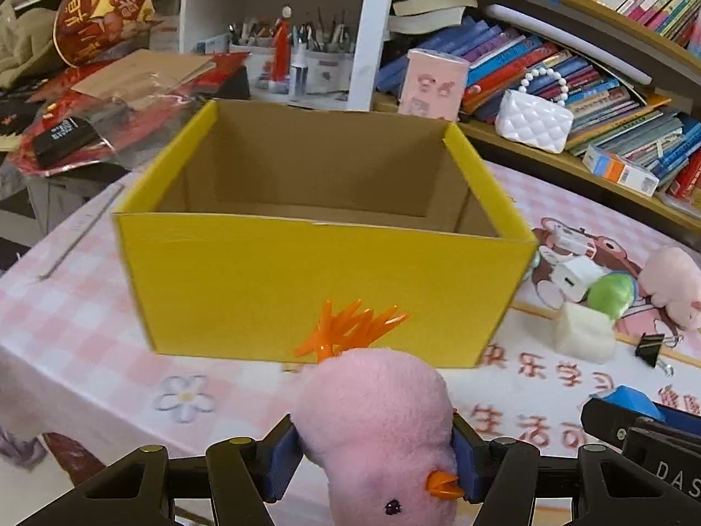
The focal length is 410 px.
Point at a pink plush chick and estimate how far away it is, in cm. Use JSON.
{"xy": [374, 427], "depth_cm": 11.1}
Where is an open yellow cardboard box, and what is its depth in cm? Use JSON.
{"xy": [319, 285], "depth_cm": 22.9}
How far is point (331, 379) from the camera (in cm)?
11.8
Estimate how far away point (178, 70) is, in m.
0.551
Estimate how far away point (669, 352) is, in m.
0.367
